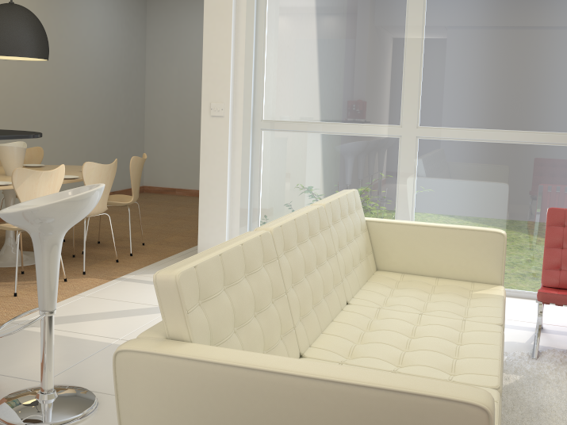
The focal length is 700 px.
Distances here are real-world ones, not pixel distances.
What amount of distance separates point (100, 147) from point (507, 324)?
655 centimetres

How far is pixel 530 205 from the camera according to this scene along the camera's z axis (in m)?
5.29

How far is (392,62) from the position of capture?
17.9 ft

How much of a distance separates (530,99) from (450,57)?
0.68 metres

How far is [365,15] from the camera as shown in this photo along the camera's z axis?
5.48 meters

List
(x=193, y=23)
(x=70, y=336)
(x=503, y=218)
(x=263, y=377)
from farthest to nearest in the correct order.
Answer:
1. (x=193, y=23)
2. (x=503, y=218)
3. (x=70, y=336)
4. (x=263, y=377)

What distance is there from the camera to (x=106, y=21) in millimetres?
9482

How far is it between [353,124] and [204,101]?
1254mm

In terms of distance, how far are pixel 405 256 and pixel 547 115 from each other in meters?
1.92

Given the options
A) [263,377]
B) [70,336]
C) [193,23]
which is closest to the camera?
[263,377]

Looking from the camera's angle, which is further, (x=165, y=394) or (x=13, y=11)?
(x=13, y=11)

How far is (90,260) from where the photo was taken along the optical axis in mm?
6156

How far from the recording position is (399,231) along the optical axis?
4.09m

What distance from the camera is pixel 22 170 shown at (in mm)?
4882

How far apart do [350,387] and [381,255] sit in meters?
2.49

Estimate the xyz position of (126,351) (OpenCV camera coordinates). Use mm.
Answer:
(-412, 365, 1870)

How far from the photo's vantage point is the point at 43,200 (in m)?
3.24

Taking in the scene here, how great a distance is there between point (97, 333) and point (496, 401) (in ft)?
8.60

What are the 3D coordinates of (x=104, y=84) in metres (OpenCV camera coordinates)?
(-2.45, -1.75, 9.57)

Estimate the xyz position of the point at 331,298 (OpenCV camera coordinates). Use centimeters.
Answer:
(22, 39, 320)

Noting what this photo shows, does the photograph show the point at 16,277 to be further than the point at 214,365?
Yes

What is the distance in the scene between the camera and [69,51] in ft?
28.7

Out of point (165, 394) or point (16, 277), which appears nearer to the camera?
point (165, 394)
